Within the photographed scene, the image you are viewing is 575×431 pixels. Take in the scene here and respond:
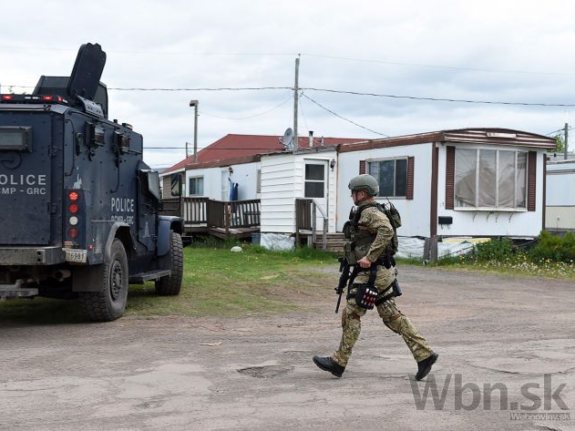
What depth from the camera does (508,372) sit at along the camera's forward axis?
6867 millimetres

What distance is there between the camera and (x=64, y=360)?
731cm

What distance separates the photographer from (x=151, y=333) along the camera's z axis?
350 inches

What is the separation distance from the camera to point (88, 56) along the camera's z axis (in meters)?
9.78

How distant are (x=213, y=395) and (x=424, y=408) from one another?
5.13 feet

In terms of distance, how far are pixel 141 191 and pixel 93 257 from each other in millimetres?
2480

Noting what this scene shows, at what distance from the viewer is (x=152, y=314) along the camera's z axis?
10.4 m

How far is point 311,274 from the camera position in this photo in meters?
15.6

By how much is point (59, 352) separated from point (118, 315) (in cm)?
205

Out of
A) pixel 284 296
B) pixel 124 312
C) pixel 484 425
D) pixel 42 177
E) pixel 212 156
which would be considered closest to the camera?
pixel 484 425

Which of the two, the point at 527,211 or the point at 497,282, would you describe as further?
the point at 527,211

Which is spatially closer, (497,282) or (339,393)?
(339,393)

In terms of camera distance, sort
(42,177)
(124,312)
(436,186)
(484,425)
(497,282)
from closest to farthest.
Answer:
(484,425) → (42,177) → (124,312) → (497,282) → (436,186)

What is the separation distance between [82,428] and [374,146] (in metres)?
16.7

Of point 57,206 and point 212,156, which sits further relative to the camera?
point 212,156

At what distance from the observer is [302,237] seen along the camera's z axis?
73.2 ft

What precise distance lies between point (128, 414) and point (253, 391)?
42.1 inches

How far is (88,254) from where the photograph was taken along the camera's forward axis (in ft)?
28.5

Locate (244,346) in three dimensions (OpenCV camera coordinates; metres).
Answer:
(-0.44, 1.35, 8.12)

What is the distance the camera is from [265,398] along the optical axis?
5.84 m

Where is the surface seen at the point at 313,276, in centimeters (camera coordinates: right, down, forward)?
(50, 119, 1533)

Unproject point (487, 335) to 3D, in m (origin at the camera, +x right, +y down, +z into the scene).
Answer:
(2.29, 1.38, 9.03)

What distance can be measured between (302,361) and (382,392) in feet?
4.62
